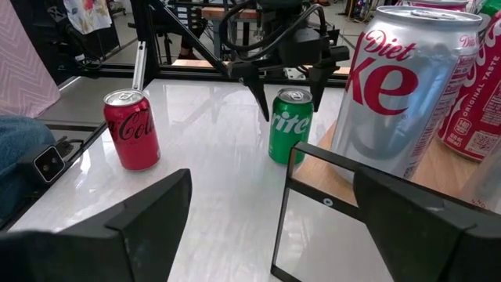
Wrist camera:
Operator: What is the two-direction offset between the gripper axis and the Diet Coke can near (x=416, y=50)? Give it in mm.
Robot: Right: 77 millimetres, up: 55 millimetres
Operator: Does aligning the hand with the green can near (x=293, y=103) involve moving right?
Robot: Yes
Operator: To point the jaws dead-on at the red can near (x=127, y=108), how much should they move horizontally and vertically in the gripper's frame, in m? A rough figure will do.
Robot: Left: 0.19 metres, down: 0.03 metres
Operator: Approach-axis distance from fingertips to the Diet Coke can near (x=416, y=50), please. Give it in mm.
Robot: 46 millimetres
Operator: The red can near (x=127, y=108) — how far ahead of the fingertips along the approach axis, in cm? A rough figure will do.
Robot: 26 centimetres
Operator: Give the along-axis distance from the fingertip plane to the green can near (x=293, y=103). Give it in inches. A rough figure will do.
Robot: 11 inches
